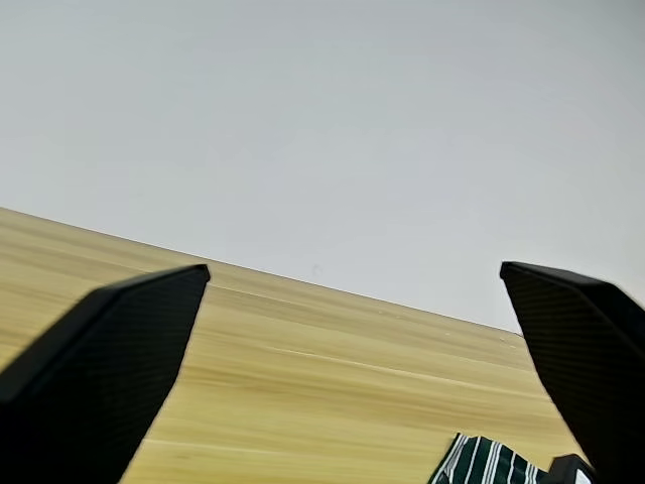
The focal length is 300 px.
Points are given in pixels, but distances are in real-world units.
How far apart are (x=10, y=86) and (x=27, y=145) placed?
0.338 ft

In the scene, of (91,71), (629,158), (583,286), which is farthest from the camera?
(629,158)

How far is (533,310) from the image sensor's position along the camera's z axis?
0.077m

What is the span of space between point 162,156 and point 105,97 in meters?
0.133

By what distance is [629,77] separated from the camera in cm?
69.5

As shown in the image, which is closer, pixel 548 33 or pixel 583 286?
pixel 583 286

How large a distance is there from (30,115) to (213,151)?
12.45 inches

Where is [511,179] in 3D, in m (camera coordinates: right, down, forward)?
(0.439, -0.200, 0.740)

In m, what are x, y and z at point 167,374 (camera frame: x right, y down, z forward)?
(-0.040, 0.027, 0.075)

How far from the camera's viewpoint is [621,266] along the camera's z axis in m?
0.838

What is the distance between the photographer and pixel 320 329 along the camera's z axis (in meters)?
0.570

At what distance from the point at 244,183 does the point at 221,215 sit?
0.085 metres

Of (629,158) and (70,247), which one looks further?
(629,158)

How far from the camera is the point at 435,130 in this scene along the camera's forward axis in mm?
680

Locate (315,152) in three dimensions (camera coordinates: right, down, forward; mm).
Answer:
(-30, -237, 659)

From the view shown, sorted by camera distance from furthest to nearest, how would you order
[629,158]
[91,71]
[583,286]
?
[629,158], [91,71], [583,286]

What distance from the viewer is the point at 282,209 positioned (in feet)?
2.221

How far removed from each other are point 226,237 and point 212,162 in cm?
15.5

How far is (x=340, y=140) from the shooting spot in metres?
0.657

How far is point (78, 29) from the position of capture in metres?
0.524

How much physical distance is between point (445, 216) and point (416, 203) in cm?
8.3

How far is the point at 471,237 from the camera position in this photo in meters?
0.767
